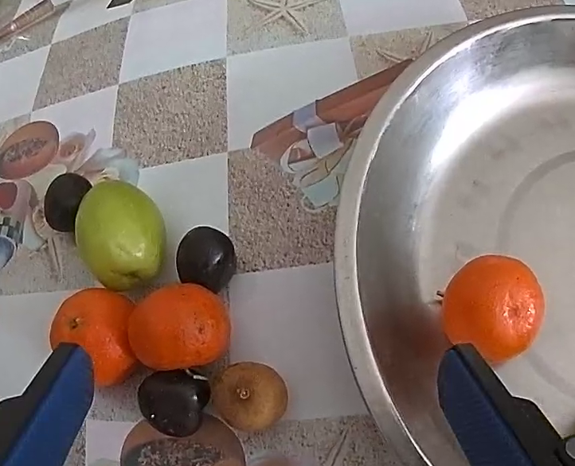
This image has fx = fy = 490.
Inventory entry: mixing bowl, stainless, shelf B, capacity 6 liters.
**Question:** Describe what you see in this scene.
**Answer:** A group of small fruits in orange, green, brown and near-black sits on a checked cloth printed with seaside pictures such as starfish. To the right is a shiny metal bowl with an orange fruit inside. The two dark blue-grey fingers of a gripper reach in from the bottom of the view.

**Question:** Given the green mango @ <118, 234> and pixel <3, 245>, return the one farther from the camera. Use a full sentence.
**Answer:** Of the green mango @ <118, 234> and pixel <3, 245>, the camera is farther from pixel <3, 245>.

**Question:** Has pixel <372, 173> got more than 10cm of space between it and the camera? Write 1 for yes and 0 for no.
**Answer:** 1

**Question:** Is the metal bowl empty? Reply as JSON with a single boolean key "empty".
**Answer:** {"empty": false}

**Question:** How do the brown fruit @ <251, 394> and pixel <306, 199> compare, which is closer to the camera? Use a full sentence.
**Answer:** Looking at the brown fruit @ <251, 394> and pixel <306, 199>, the camera sits closer to the brown fruit @ <251, 394>.

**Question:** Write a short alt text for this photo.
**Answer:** Small colorful fruits on a checked, beach-themed cloth beside a metal bowl, with gripper fingers in the foreground.

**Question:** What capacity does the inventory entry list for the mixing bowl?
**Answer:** The entry lists a capacity of 6 liters.

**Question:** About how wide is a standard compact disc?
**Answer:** A standard compact disc is about 12 centimeters across.

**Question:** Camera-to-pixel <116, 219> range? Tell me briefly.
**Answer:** Along the camera's viewing axis, pixel <116, 219> is 18.8cm out.

